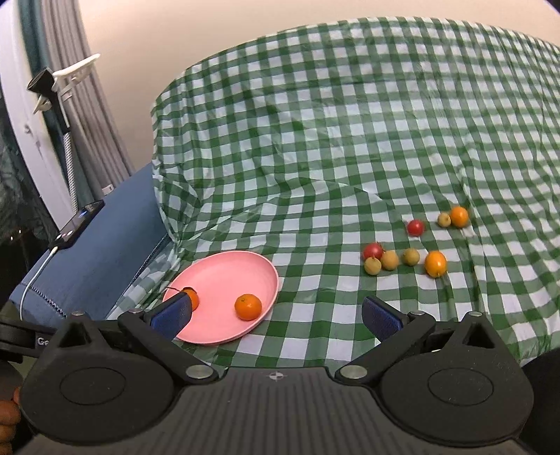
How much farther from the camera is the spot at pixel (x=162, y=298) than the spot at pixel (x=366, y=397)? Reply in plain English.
Taking the spot at pixel (x=366, y=397) as the reference, the spot at pixel (x=162, y=298) is farther away by 15.1 inches.
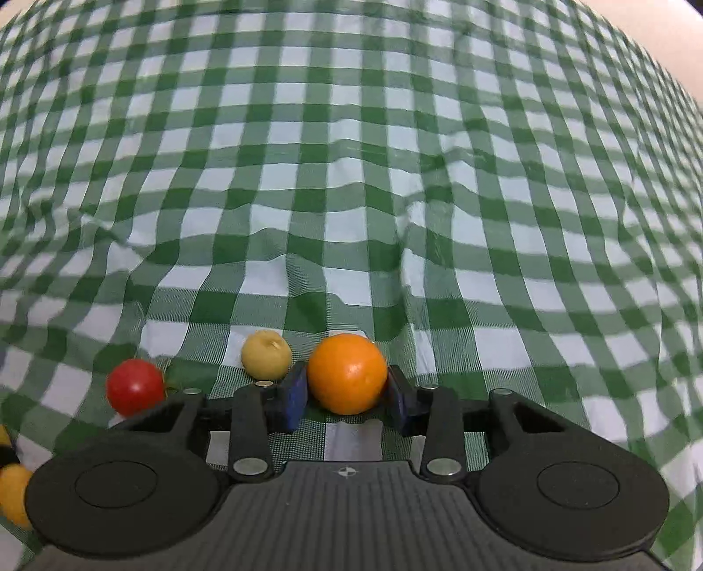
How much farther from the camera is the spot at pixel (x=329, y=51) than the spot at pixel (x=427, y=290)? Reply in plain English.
Taking the spot at pixel (x=427, y=290) as the reference, the spot at pixel (x=329, y=51) is farther away by 3.8 inches.
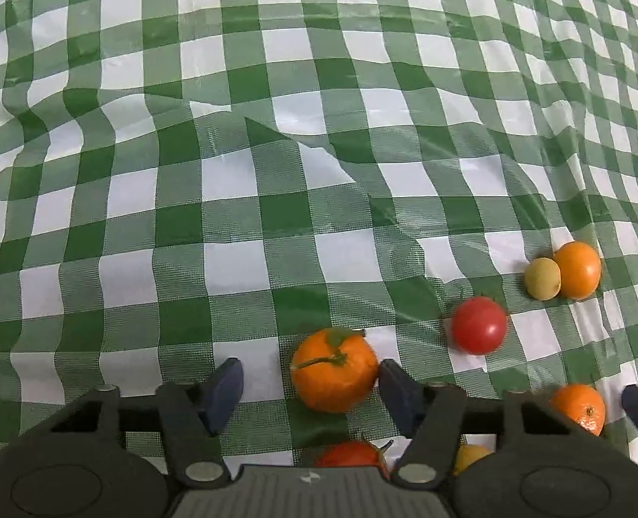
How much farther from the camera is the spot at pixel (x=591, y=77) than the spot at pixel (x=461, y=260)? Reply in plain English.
Taking the spot at pixel (x=461, y=260) as the reference, the spot at pixel (x=591, y=77) is farther away by 2.1 inches.
